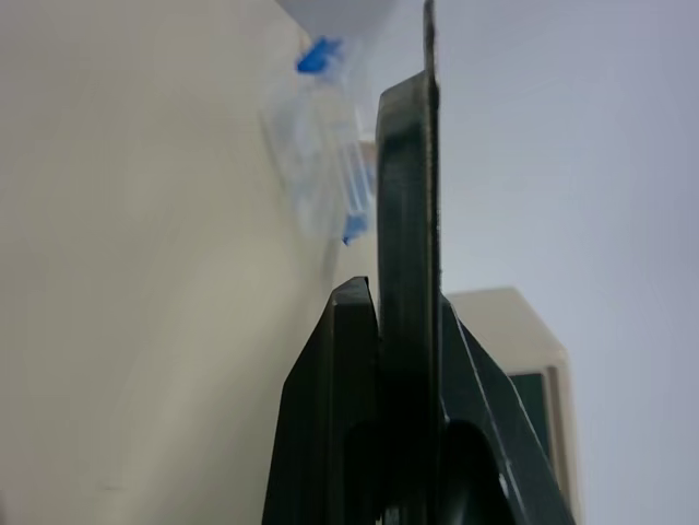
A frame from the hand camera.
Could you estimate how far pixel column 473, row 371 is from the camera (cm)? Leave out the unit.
7
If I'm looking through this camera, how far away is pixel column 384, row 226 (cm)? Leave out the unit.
6
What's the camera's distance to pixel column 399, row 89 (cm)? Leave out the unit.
7
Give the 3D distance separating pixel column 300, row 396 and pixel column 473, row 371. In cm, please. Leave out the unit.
3
